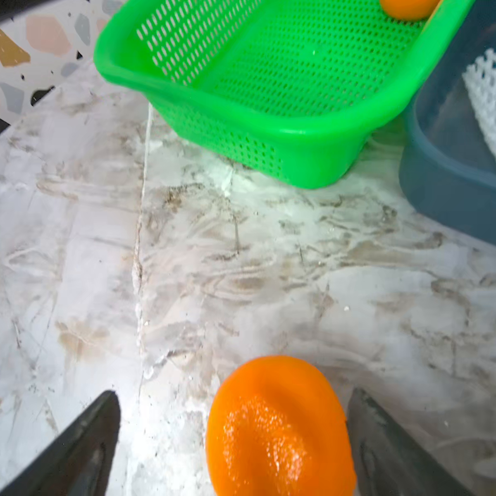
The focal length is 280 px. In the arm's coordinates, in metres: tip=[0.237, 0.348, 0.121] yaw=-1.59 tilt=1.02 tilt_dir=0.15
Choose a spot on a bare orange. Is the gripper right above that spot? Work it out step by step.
Bare orange: at (280, 429)
Going straight down, the gripper lands at: (261, 411)
Offset right in the picture ≈ 0.009 m
Offset up in the picture ≈ -0.007 m
Picture right, in the arm's axes = (cos(yaw), sin(yaw)) = (cos(-1.59), sin(-1.59)) = (-0.019, -1.000)
Picture up, in the arm's axes = (-sin(yaw), cos(yaw)) = (1.000, -0.019)
Move = offset right · picture right + offset up · picture up = 0.009 · (-0.019, -1.000) + (-0.007) · (1.000, -0.019) = (-0.007, -0.009) m
Goal = tip + move = (0.237, 0.348) + (-0.007, -0.009) = (0.230, 0.339) m
Length of the move = √((-0.007)² + (-0.009)²) = 0.011 m
Lined up (within 0.02 m)? 0.011 < 0.02, so yes
